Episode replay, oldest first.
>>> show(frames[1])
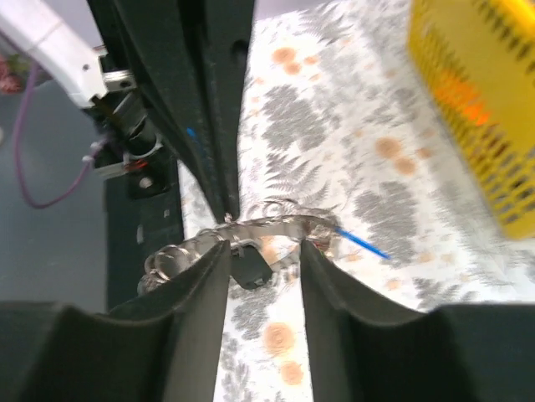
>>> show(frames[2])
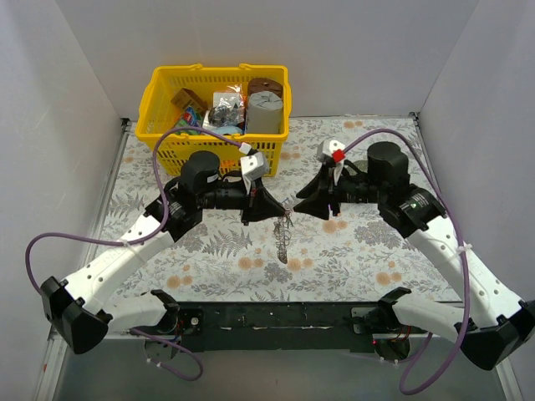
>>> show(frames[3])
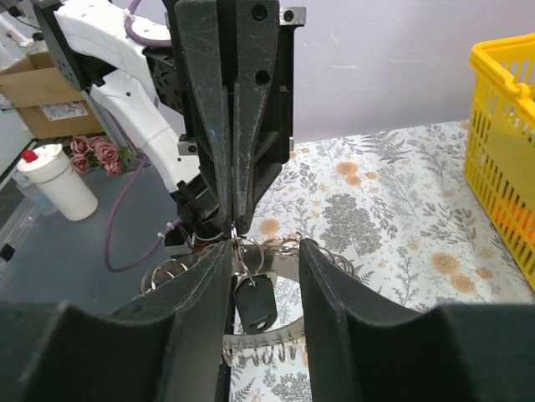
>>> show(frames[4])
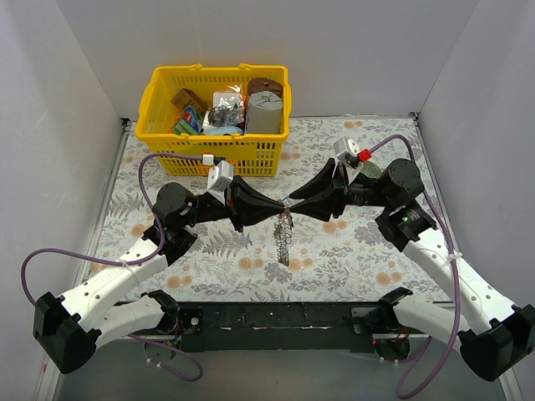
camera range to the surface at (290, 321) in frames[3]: 49.4 centimeters.
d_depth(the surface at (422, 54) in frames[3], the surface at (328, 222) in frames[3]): 10.2 centimeters.
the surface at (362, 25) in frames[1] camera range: 64.1 centimeters.
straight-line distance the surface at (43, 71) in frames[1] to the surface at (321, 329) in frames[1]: 85.1 centimeters.
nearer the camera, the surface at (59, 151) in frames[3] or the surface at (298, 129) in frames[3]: The surface at (59, 151) in frames[3].
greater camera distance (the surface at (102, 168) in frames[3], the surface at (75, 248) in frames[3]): The surface at (102, 168) in frames[3].
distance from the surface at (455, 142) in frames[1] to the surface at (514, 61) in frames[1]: 17.7 centimeters.
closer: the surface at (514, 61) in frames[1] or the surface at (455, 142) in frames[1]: The surface at (514, 61) in frames[1].
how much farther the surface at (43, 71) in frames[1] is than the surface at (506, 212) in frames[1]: 29.4 centimeters.
